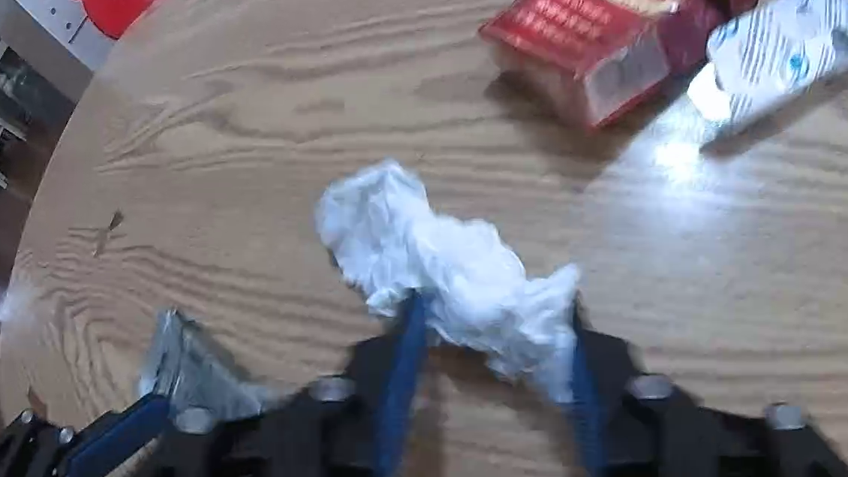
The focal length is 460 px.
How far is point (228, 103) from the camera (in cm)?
23.6
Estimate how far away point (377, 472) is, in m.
0.06
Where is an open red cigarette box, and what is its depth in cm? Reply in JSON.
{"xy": [608, 28], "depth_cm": 13.8}
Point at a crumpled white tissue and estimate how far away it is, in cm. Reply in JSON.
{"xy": [452, 267], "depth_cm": 11.8}
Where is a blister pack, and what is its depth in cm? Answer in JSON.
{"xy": [804, 43], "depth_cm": 12.0}
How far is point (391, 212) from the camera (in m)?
0.15
